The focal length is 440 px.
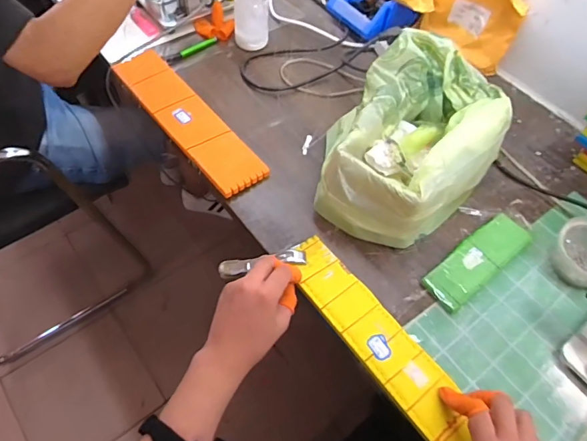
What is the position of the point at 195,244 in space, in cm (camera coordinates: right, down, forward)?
(-29.3, 7.2, 129.6)

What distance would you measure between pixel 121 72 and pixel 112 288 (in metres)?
0.739

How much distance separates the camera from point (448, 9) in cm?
80.7

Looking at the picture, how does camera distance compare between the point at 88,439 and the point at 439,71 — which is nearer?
the point at 439,71

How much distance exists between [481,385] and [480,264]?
158 mm

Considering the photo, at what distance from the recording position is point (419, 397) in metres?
0.481

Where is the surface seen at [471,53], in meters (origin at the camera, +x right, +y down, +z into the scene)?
(0.336, -0.315, 0.821)

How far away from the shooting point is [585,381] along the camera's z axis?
512 millimetres

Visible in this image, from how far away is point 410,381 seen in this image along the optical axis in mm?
490

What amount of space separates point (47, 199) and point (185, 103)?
387mm

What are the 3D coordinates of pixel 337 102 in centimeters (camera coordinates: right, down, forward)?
(7.8, -20.8, 76.8)

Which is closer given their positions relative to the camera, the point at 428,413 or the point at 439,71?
the point at 428,413

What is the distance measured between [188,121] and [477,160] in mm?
442

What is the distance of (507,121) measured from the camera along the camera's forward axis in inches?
24.46

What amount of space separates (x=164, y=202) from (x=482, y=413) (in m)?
1.172

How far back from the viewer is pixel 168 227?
1.364 metres

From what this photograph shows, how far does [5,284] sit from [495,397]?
4.682 ft

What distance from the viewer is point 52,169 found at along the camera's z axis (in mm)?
782

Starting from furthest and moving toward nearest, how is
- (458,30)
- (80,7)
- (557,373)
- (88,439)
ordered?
(88,439)
(458,30)
(80,7)
(557,373)

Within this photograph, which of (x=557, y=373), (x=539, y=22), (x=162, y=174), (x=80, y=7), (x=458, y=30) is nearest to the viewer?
(x=557, y=373)

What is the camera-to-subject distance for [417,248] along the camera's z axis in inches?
24.20

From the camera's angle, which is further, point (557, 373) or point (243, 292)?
point (557, 373)

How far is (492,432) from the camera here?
43.3 centimetres
